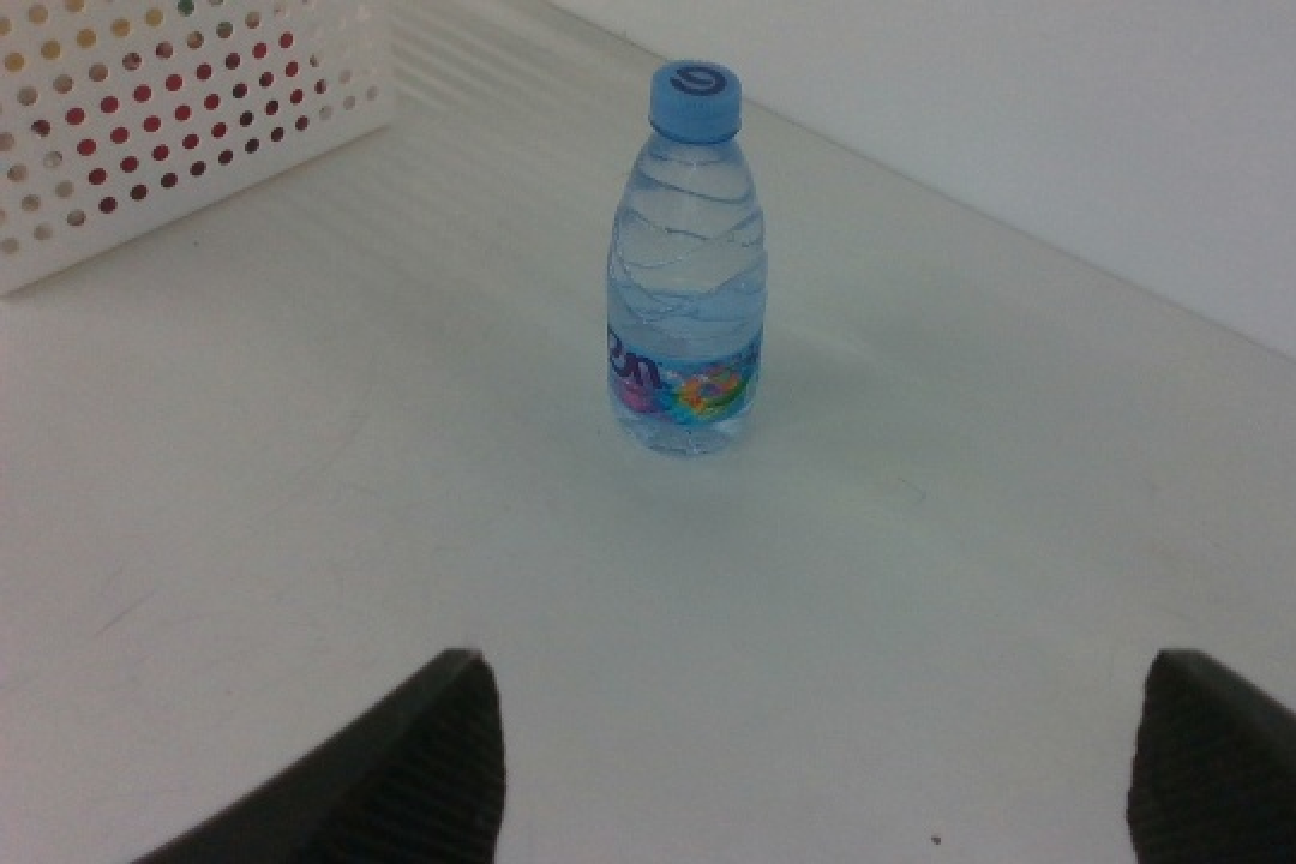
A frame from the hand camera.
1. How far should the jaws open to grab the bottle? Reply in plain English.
The bottle has a width of 0.062 m.
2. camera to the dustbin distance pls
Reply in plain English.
Along the camera's viewing axis, the dustbin is 0.536 m out.
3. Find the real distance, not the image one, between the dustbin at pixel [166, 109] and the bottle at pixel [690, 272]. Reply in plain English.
The distance from the dustbin to the bottle is 0.311 m.
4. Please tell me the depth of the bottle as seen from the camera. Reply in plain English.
Along the camera's viewing axis, the bottle is 0.408 m out.
